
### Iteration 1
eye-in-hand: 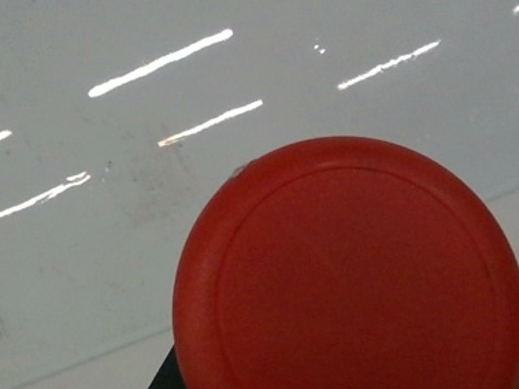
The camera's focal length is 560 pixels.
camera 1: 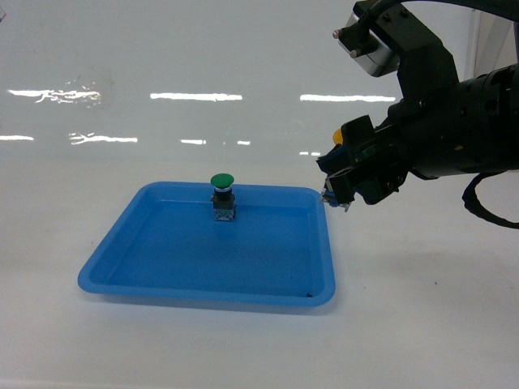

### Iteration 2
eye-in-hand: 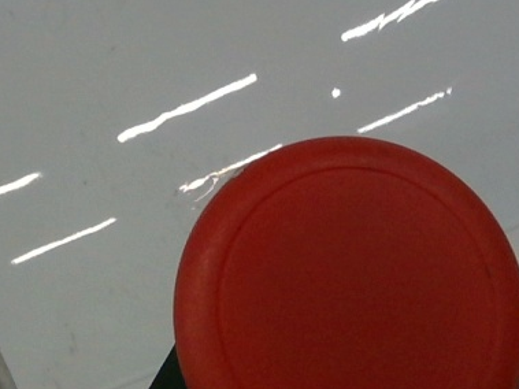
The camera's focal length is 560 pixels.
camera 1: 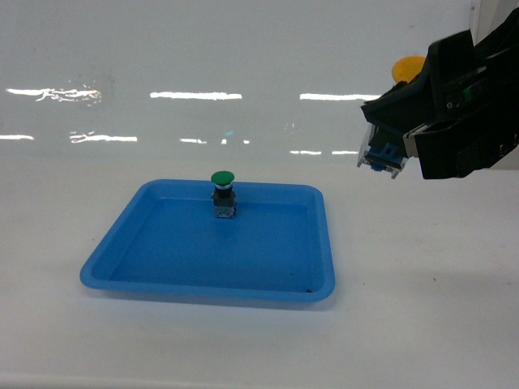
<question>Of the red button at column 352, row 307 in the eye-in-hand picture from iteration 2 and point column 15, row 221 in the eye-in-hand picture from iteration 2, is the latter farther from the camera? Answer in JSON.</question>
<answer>{"result": true}</answer>
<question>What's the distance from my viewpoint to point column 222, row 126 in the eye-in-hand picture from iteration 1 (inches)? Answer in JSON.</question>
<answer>{"result_in": 22}</answer>
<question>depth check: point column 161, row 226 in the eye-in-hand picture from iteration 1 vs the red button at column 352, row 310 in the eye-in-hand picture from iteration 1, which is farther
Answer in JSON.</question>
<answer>{"result": "point column 161, row 226 in the eye-in-hand picture from iteration 1"}</answer>
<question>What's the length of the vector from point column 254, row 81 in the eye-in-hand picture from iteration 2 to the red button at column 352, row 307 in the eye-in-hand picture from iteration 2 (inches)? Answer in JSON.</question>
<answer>{"result_in": 23}</answer>
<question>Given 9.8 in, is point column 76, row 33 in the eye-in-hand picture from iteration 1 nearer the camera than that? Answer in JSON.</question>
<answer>{"result": false}</answer>
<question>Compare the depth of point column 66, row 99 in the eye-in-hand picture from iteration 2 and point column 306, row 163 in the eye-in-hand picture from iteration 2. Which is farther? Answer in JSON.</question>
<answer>{"result": "point column 66, row 99 in the eye-in-hand picture from iteration 2"}</answer>
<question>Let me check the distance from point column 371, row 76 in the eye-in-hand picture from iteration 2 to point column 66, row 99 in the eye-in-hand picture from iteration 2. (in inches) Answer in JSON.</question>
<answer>{"result_in": 14}</answer>
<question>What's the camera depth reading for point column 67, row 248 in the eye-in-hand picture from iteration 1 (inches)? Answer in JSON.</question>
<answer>{"result_in": 24}</answer>
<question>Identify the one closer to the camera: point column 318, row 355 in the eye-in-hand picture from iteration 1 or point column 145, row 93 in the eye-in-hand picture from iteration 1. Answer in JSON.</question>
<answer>{"result": "point column 318, row 355 in the eye-in-hand picture from iteration 1"}</answer>
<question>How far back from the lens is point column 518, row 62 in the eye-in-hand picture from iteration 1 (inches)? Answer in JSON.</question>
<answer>{"result_in": 21}</answer>
